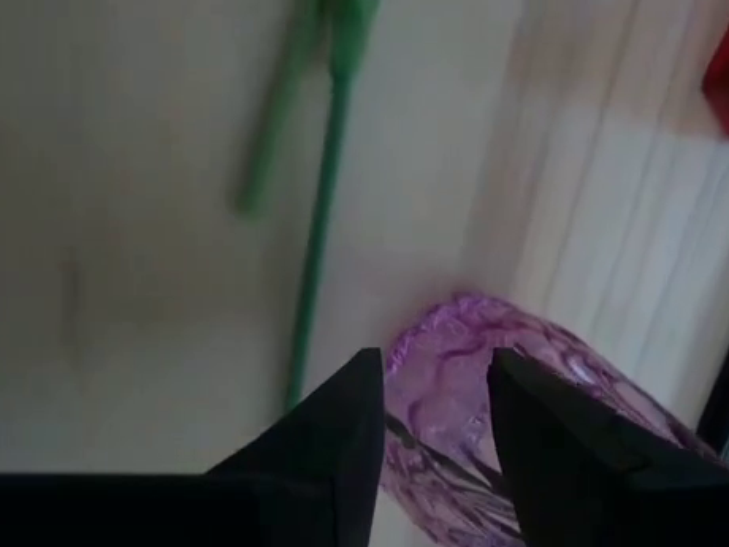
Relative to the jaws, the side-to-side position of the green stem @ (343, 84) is 0.020 m left.
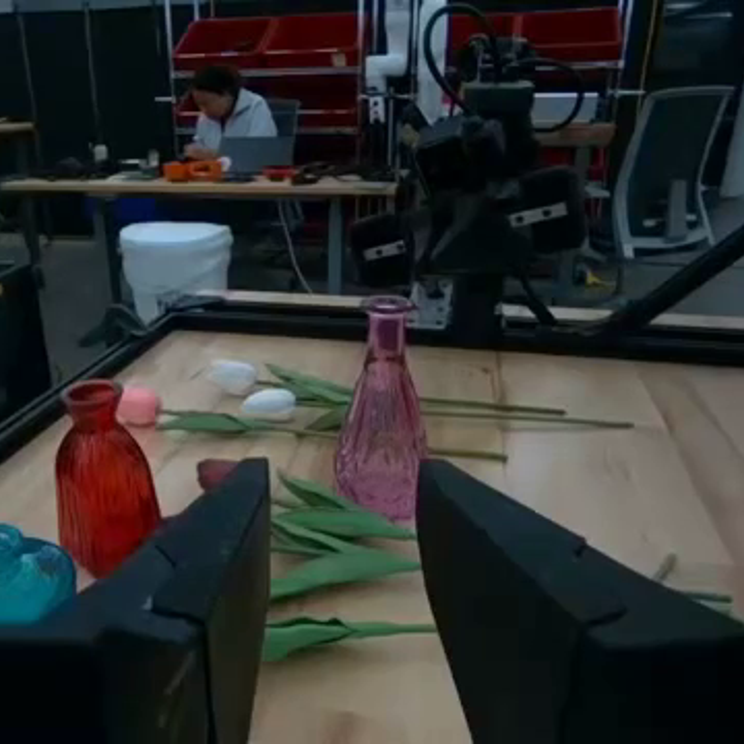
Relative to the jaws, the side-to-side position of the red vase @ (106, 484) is 0.122 m left.
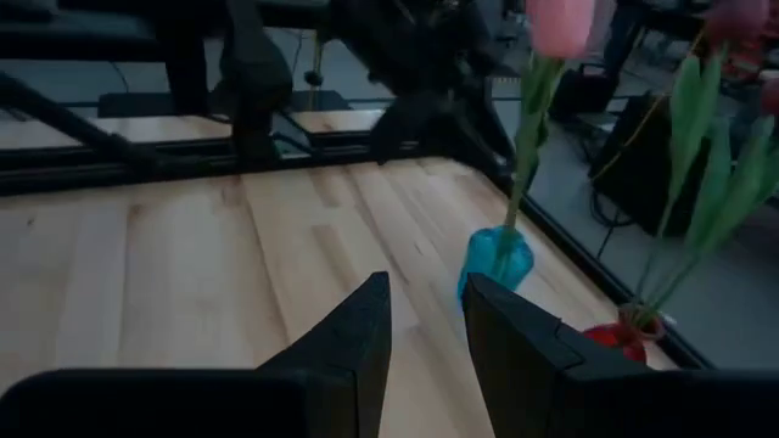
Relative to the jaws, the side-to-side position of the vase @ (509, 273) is 0.108 m right.
